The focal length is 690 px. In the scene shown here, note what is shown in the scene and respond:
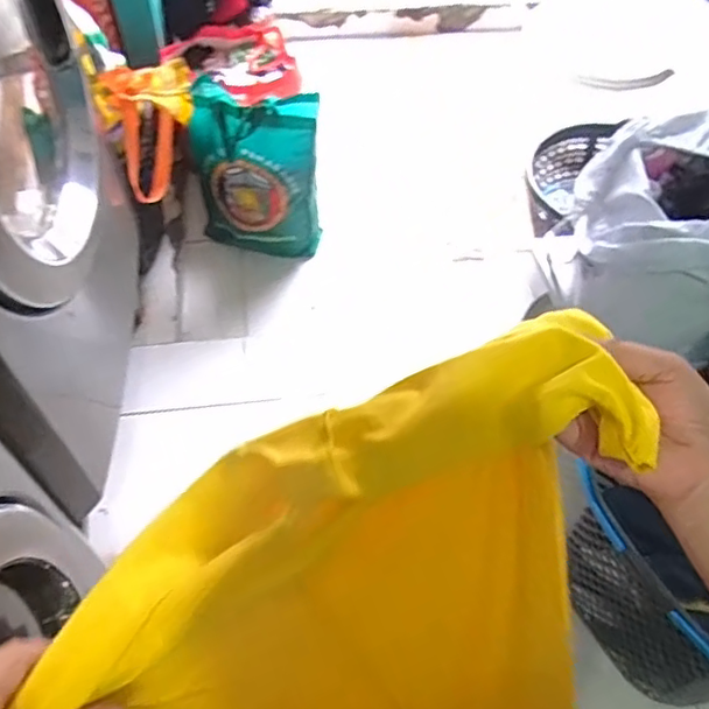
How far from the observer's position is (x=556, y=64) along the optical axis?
195.4cm

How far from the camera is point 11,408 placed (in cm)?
85.9

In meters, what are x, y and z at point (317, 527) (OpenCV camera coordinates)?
(-0.020, 0.095, 0.375)

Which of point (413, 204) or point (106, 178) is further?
point (413, 204)

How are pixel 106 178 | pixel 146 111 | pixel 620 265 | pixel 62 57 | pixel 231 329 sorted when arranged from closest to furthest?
pixel 62 57 → pixel 620 265 → pixel 106 178 → pixel 146 111 → pixel 231 329

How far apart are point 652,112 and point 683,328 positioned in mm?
745

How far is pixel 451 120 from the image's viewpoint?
6.830ft

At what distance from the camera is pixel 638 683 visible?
48.27 inches

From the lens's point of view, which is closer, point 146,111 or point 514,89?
point 146,111

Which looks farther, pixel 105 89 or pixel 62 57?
pixel 105 89

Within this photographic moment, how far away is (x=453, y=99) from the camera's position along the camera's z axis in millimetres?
2096

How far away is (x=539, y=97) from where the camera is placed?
196.0 centimetres

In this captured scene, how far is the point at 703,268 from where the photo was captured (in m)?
1.08

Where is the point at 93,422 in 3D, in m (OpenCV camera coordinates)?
(-0.419, 0.110, 1.103)

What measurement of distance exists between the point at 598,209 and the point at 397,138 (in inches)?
38.27

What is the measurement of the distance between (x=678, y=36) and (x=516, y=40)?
492mm

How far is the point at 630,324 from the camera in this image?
1.26 m

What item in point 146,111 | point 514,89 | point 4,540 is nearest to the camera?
point 4,540

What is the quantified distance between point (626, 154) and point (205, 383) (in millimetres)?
1027

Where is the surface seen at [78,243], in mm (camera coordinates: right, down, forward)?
(-384, -155, 957)

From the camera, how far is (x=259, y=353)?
1.71 meters

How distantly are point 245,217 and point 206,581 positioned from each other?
59.45 inches

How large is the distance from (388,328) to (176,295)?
570 mm
